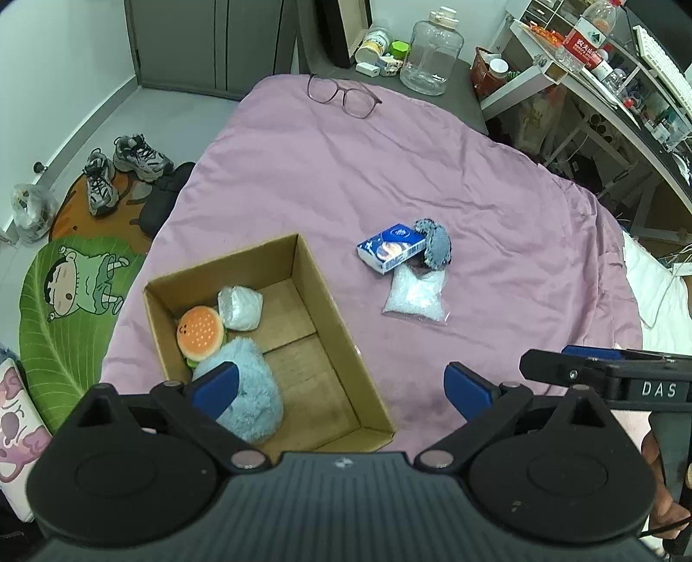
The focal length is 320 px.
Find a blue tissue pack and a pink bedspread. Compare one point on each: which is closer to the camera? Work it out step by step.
Blue tissue pack: at (400, 242), depth ≈ 38.4 cm
Pink bedspread: at (536, 270), depth ≈ 44.9 cm
Comparison: 38.4 < 44.9
Closer: blue tissue pack
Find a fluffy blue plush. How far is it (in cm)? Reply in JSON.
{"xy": [253, 416], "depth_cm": 24.9}
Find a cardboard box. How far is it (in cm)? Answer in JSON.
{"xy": [335, 410], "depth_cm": 32.4}
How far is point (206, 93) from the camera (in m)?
1.118
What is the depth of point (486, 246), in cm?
45.0
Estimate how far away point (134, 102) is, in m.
1.048
